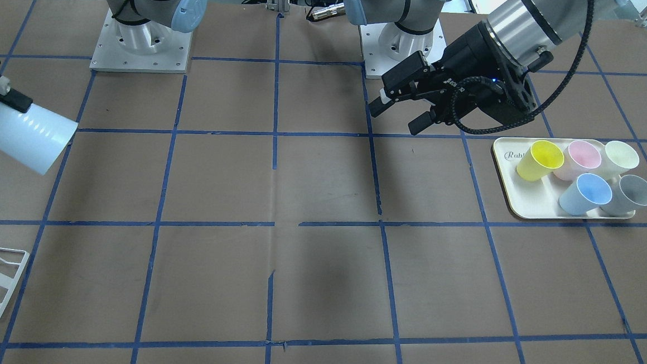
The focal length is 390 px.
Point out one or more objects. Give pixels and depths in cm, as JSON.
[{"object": "grey plastic cup", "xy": [629, 193], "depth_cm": 87.9}, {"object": "blue cup on tray", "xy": [589, 191], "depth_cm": 87.2}, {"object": "beige serving tray", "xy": [541, 197], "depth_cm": 90.9}, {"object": "cream plastic cup", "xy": [617, 158], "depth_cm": 92.1}, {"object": "pink plastic cup", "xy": [580, 157], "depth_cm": 91.8}, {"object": "yellow plastic cup", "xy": [540, 159], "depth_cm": 91.6}]
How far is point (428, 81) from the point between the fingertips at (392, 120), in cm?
9.2
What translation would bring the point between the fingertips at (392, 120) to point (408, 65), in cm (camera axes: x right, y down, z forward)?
-0.2, -5.7, -9.0
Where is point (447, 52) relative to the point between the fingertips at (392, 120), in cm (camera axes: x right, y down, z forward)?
4.5, -7.1, -9.4
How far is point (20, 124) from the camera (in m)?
0.44
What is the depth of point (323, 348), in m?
0.73
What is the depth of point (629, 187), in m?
0.88
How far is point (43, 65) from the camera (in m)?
1.04
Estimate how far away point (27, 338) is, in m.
0.72
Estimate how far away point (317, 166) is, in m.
0.93
